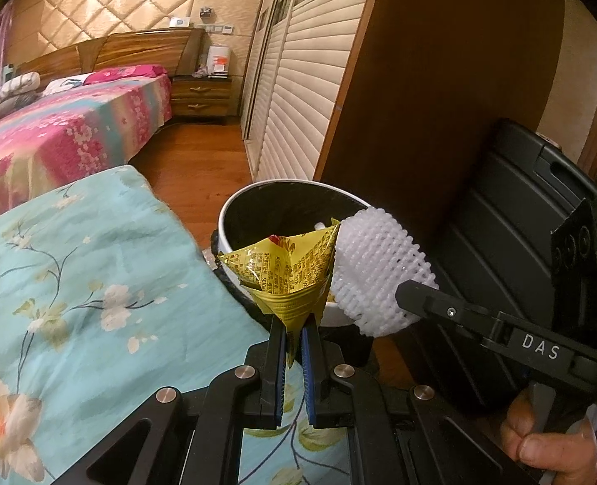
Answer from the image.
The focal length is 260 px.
Can you tell if the point at (249, 471) is closer to the camera than the dark wooden panel seen at (435, 95)? Return a boolean. True
How much distance separates the camera from the wooden nightstand in cm? Just the number. 166
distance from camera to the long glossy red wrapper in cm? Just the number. Long glossy red wrapper not found
Give a pixel on the yellow snack wrapper, and its distance along the optical axis in cm. (285, 274), 10 cm
